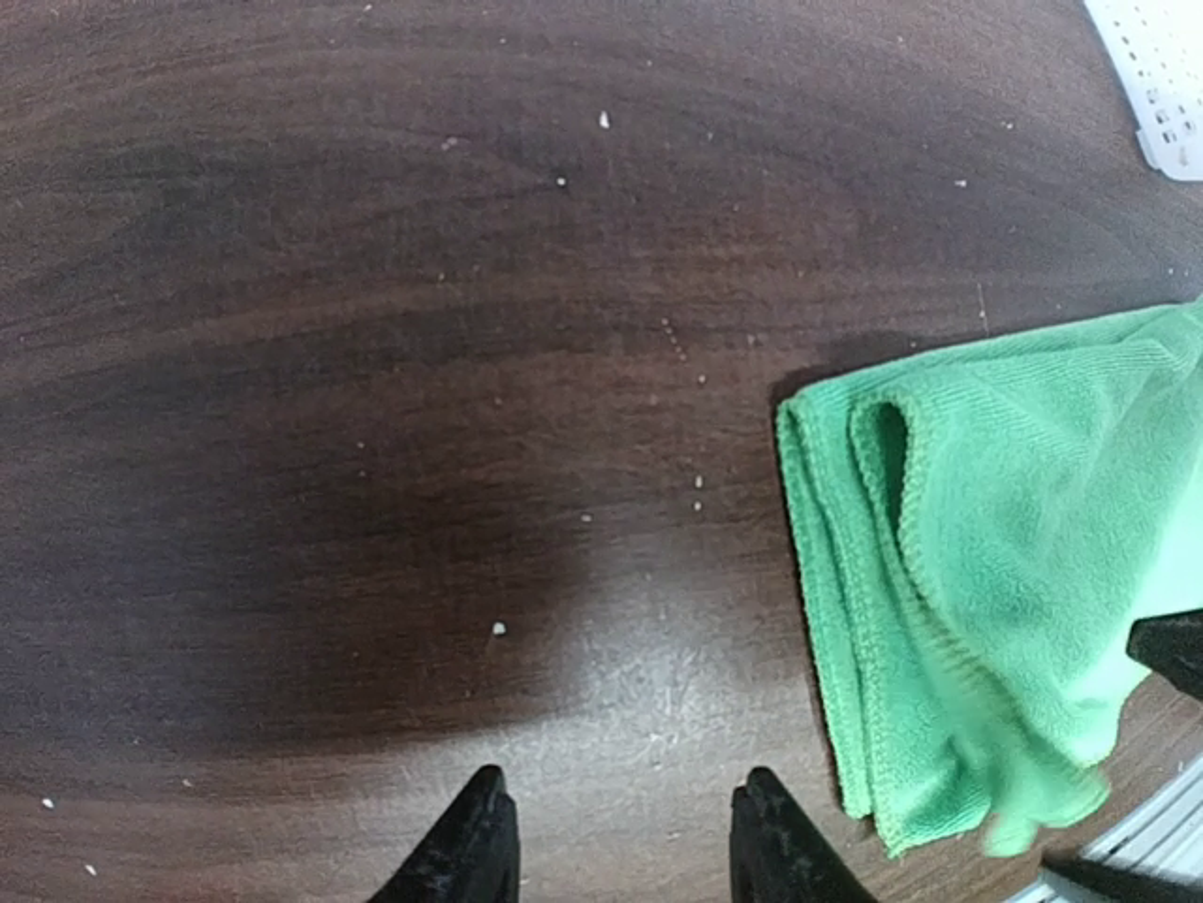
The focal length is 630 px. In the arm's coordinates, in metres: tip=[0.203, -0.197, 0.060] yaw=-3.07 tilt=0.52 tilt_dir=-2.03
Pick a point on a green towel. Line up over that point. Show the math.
Green towel: at (997, 497)
Where the gripper would land: (563, 697)
Gap right in the image ~ 0.118 m
Gap up in the image ~ 0.047 m
Image right, in the arm's axes = (cos(yaw), sin(yaw)) = (cos(-3.07), sin(-3.07)) = (-0.997, -0.072)
Image up, in the arm's axes = (-sin(yaw), cos(yaw)) = (0.072, -0.997)
Move = gap right * image right + gap up * image up = 0.118 * (-0.997, -0.072) + 0.047 * (0.072, -0.997) = (-0.114, -0.055) m
Target = tip + move = (0.203, -0.197) + (-0.114, -0.055) = (0.089, -0.252) m
Length of the move = sqrt((-0.114)**2 + (-0.055)**2) = 0.127 m
Lined up to begin with (within 0.02 m)? 0.127 >= 0.02, so no
